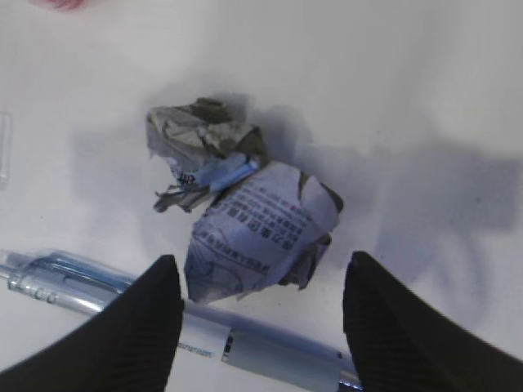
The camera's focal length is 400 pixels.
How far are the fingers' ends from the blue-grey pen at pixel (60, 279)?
It's 0.078 metres.

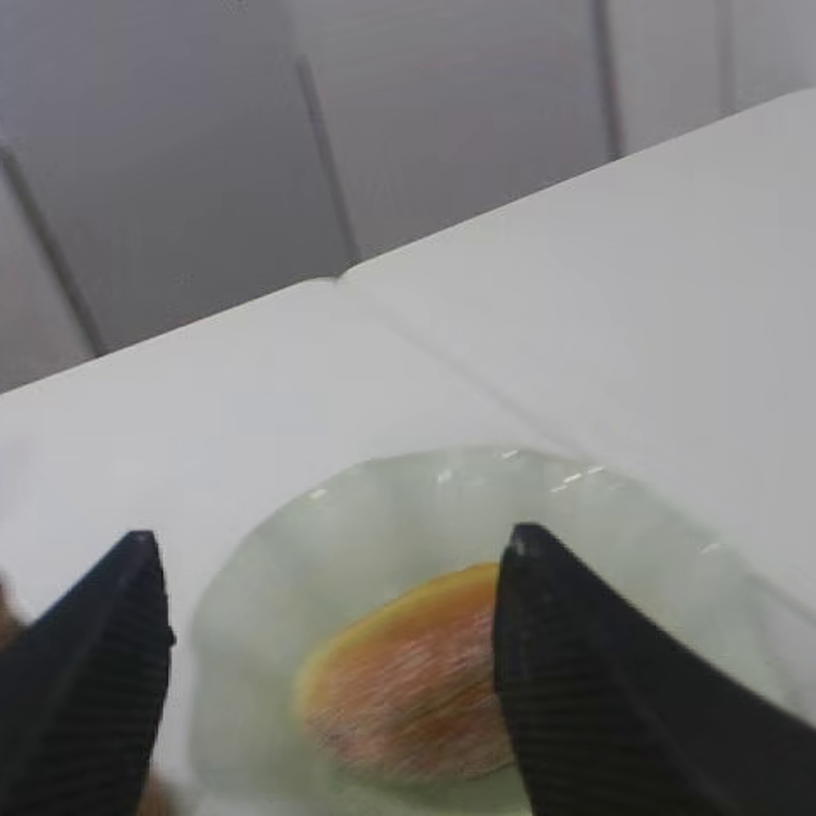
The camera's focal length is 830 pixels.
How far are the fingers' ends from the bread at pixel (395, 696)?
It's 0.196 metres.

